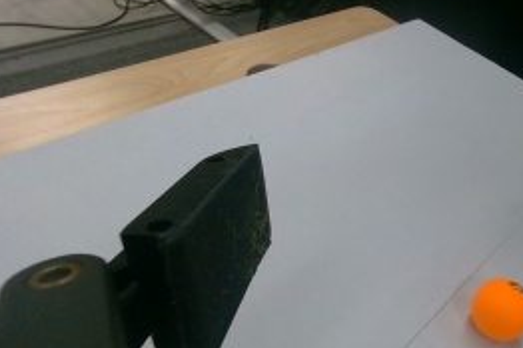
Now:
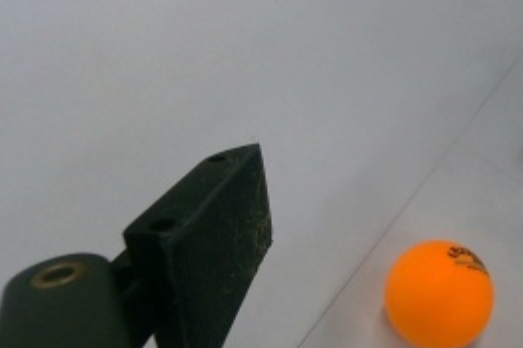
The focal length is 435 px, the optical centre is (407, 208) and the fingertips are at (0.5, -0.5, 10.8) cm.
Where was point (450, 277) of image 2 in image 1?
[508, 295]
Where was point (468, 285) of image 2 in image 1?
[518, 300]
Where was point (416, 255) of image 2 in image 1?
[490, 285]
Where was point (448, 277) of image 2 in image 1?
[507, 295]
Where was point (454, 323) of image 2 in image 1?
[509, 322]
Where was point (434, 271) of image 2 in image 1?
[499, 292]
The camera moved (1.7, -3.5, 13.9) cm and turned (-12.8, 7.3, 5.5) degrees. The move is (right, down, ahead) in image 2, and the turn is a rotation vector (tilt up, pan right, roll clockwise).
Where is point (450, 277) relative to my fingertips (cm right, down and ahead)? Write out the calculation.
Match in image 1: (508, 295)
Lens distortion: small
Without the rotation = (508, 295) rotated by (12.8, -7.3, -5.5) degrees = (453, 189)
Shift in y = 189 − 277 = -88 px
Pixels from centre = 189 − 208 = -19 px
Depth = (focal length × move down − pixels from centre × move ahead) ÷ shift = (435 × (-3.5) − (-19) × 13.9) ÷ (-88) = (-1522.5 − (-264.1)) ÷ (-88) = -1258.4 ÷ (-88) = 14.3 cm
Right of the camera = (x − centre x) × depth ÷ focal length = (450 − 407) × 14.3 ÷ 435 = 1.4 cm
Down from the camera = (y − centre y) × depth ÷ focal length = (277 − 208) × 14.3 ÷ 435 = 2.3 cm
From the fingertips = (right, down, depth) − fingertips = (1.4, 2.3, 14.3) − (0.5, -0.5, 10.8) = (0.9, 2.8, 3.5) cm
Between the fingers? no
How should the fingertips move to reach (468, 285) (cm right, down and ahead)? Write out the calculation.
Match in image 1: (518, 300)
Lens distortion: small
Without the rotation = (518, 300) rotated by (12.8, -7.3, -5.5) degrees = (462, 193)
Shift in y = 193 − 285 = -92 px
Pixels from centre = 193 − 208 = -15 px
Depth = (focal length × move down − pixels from centre × move ahead) ÷ shift = (435 × (-3.5) − (-15) × 13.9) ÷ (-92) = (-1522.5 − (-208.5)) ÷ (-92) = -1314 ÷ (-92) = 14.3 cm
Right of the camera = (x − centre x) × depth ÷ focal length = (468 − 407) × 14.3 ÷ 435 = 2.0 cm
Down from the camera = (y − centre y) × depth ÷ focal length = (285 − 208) × 14.3 ÷ 435 = 2.5 cm
From the fingertips = (right, down, depth) − fingertips = (2.0, 2.5, 14.3) − (0.5, -0.5, 10.8) = (1.5, 3.0, 3.5) cm
Between the fingers? no
